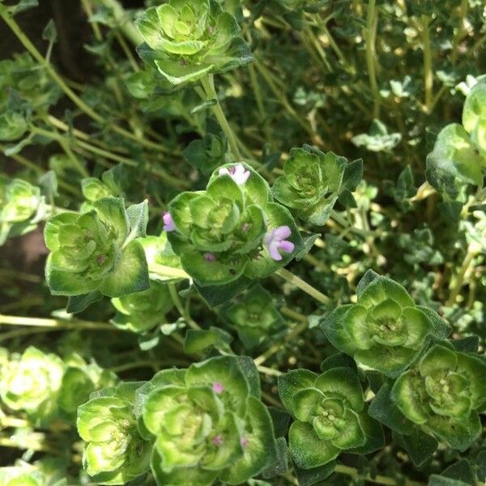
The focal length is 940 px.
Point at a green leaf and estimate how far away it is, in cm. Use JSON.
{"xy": [253, 445], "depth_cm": 14.5}
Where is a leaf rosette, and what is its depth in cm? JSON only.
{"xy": [207, 423], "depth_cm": 13.9}
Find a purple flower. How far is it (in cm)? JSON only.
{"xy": [279, 242], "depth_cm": 15.1}
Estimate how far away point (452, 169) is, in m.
0.162
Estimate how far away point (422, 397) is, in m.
0.154
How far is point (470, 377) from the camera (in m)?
0.156
